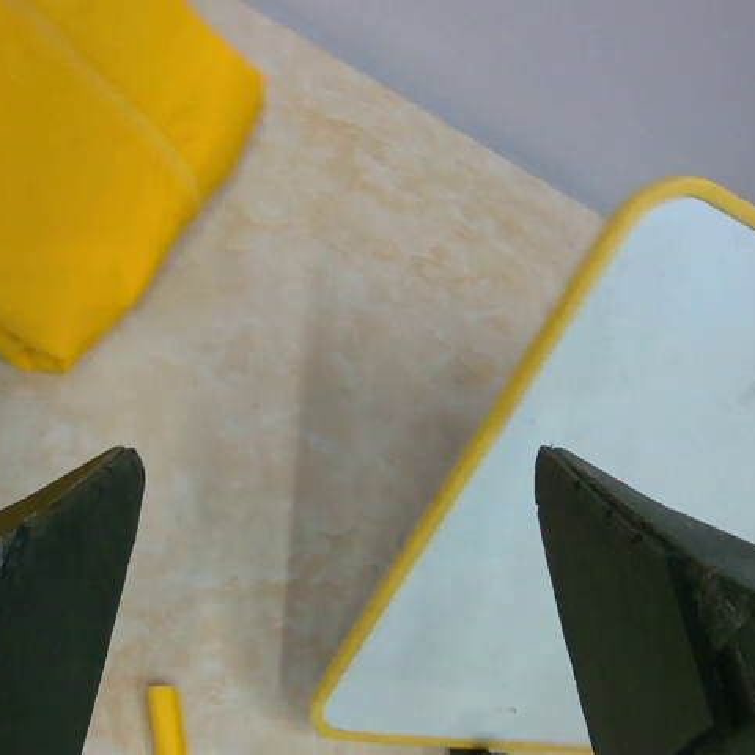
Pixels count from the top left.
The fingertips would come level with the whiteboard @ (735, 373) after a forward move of 8.7 centimeters.
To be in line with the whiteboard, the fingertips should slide 15.2 centimeters right.
